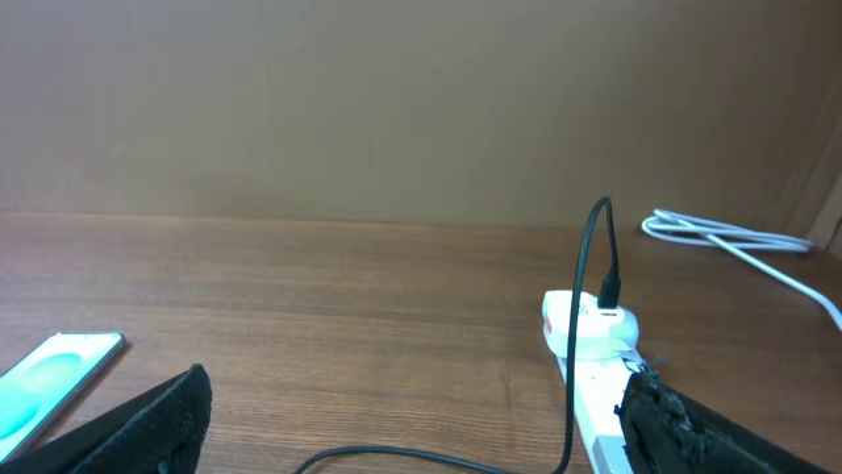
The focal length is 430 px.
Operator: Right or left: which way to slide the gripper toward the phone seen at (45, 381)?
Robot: Left for the phone seen at (45, 381).
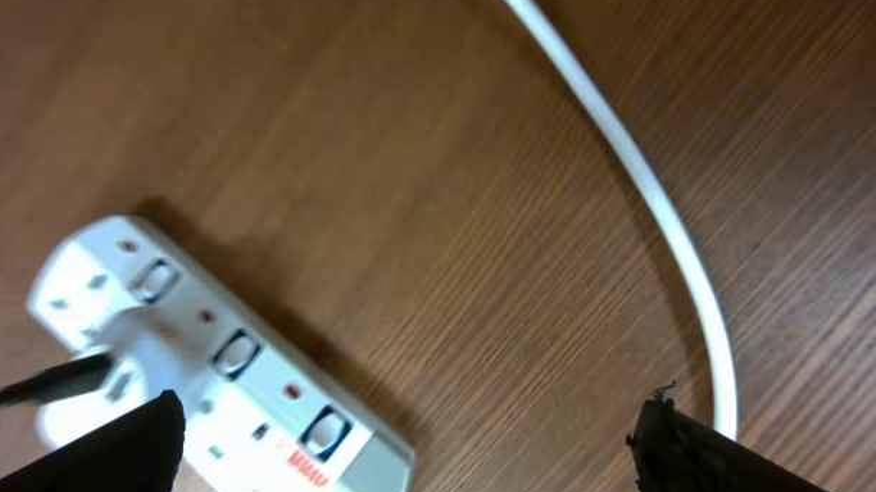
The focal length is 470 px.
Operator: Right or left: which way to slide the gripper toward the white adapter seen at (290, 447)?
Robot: Left for the white adapter seen at (290, 447).
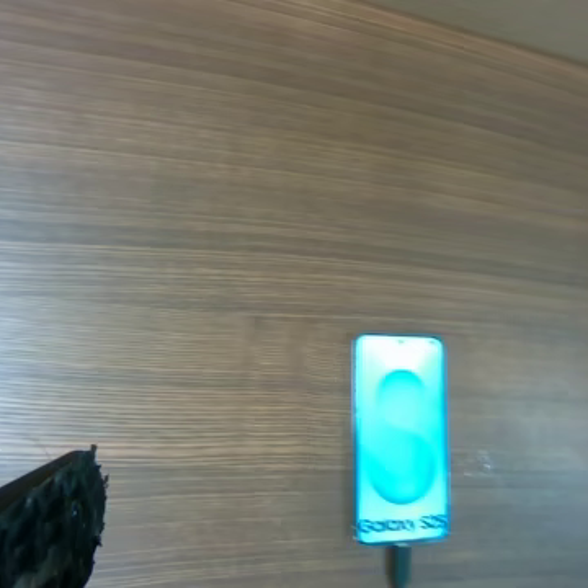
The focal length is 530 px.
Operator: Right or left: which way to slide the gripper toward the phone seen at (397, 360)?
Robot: Right for the phone seen at (397, 360).
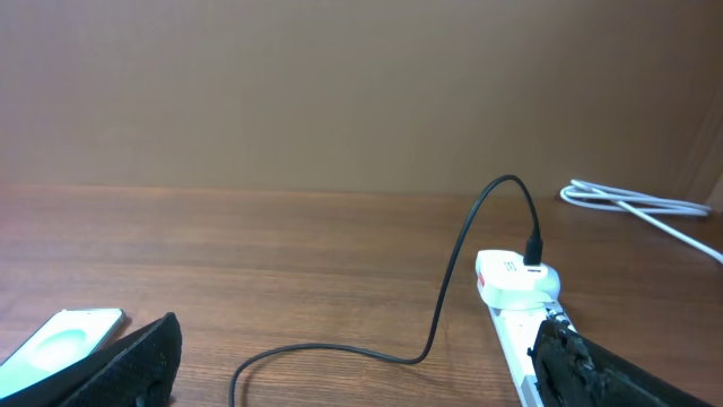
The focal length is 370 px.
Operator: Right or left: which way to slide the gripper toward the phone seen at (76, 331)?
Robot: Left for the phone seen at (76, 331).
